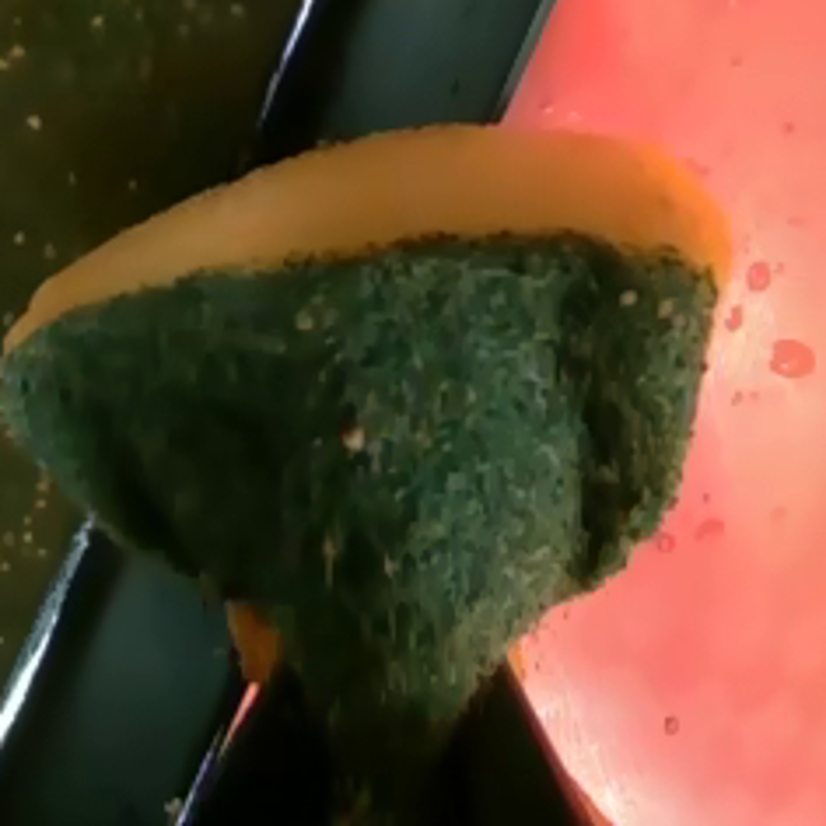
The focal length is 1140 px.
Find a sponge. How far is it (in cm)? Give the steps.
Position in the image: (344, 386)
Endpoints: (225, 598), (726, 251)
Size in pixels = sqrt((726 - 225)^2 + (598 - 251)^2) = 609 px
Actual size: about 4.4 cm
Distance from the camera = focal length * actual size / size in pixels = 1140 * 4.4 / 609 = 8.2 cm
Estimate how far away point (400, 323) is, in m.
0.075
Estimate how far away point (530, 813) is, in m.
0.064
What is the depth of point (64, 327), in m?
0.086
